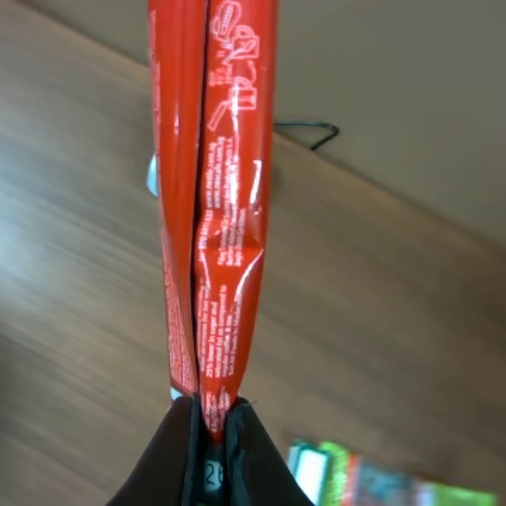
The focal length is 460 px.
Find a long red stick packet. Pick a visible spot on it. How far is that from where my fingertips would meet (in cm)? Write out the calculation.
Where the fingertips would meet: at (212, 419), depth ≈ 9.5 cm
Long red stick packet: at (212, 35), depth ≈ 8.2 cm
Forward = object depth - fingertip depth = 8.2 - 9.5 = -1.3 cm
Right of the fingertips ≈ 0.0 cm
Down from the fingertips ≈ -7.4 cm
Total distance = √(forward² + right² + down²) = √((-1.3)² + 0.0² + (-7.4)²) = 7.5 cm
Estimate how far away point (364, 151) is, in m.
0.569
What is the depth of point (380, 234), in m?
0.577
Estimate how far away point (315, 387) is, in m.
0.498
